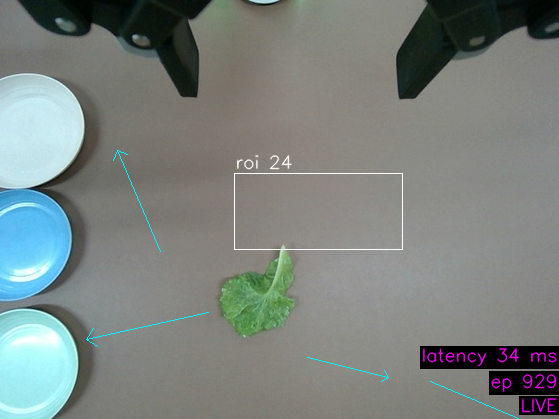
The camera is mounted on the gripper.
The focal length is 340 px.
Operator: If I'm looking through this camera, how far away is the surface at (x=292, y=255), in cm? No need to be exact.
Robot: about 63 cm
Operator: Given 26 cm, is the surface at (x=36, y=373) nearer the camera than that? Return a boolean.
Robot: false
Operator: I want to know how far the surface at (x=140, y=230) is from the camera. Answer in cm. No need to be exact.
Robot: about 63 cm
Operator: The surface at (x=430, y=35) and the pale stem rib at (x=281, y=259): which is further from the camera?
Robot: the pale stem rib at (x=281, y=259)
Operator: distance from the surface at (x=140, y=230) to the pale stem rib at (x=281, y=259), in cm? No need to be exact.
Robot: about 27 cm
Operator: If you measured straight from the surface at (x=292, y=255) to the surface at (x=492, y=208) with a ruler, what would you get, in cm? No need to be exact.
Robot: about 40 cm
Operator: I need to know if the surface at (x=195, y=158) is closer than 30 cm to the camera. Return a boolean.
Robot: false
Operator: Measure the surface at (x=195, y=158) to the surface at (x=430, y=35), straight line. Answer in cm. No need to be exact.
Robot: about 57 cm
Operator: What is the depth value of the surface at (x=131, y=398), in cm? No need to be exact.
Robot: about 58 cm
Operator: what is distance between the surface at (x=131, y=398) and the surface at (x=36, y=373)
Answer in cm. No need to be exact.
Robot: about 17 cm
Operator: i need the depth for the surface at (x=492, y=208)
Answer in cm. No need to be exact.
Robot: about 66 cm
